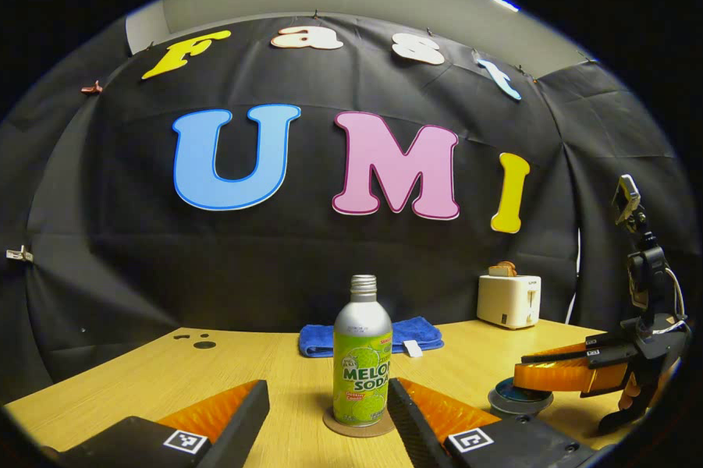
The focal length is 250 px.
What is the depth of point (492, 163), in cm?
59.7
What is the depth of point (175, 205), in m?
0.513
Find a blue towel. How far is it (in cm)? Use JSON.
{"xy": [412, 328], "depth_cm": 57.7}
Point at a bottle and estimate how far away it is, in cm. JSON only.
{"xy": [363, 328], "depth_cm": 22.7}
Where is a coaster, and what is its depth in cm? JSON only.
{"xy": [381, 428], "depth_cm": 22.6}
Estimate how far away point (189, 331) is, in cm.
58.7
